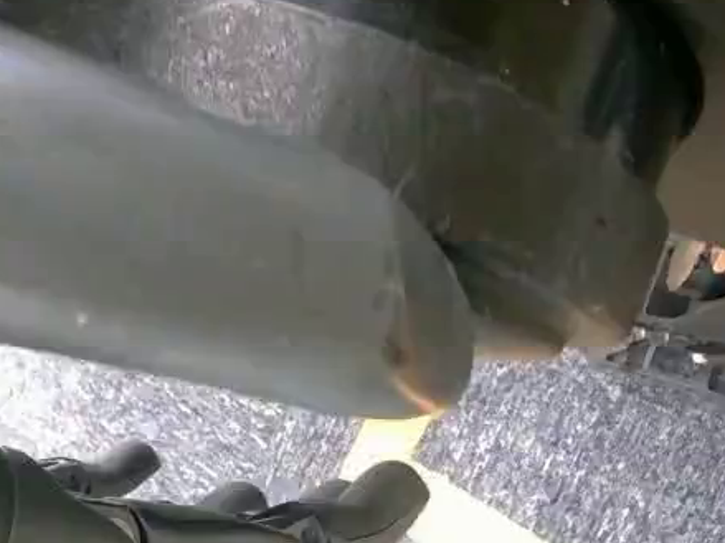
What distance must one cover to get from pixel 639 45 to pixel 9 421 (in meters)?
1.141

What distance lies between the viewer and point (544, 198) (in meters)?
0.082

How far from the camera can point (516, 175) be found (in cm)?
7.9

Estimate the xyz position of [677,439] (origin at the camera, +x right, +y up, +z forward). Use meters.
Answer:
(0.240, -0.132, 0.600)

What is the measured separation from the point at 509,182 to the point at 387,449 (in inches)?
26.25

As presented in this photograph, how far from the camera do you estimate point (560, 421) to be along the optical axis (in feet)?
2.122

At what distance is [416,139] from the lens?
0.074 m

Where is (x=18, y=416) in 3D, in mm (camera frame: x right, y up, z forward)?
(-531, -226, 1028)

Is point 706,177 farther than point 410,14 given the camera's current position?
Yes

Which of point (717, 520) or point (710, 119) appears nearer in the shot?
point (710, 119)

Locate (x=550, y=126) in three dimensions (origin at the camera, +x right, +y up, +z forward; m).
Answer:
(0.019, 0.015, 0.081)

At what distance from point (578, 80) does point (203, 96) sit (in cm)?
4.4

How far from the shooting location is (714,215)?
0.172m

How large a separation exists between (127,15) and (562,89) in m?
0.049

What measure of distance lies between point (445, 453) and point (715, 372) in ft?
0.766

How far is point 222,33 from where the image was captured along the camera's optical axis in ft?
0.234

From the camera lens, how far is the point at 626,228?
0.302 ft

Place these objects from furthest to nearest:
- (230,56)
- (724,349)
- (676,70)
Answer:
(724,349) > (676,70) > (230,56)

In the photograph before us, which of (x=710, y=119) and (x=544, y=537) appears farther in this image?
(x=544, y=537)

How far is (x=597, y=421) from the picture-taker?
63.2cm

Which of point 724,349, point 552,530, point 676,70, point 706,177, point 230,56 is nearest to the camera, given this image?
point 230,56

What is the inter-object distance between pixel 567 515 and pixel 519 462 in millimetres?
56

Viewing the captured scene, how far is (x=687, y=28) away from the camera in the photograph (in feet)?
0.311
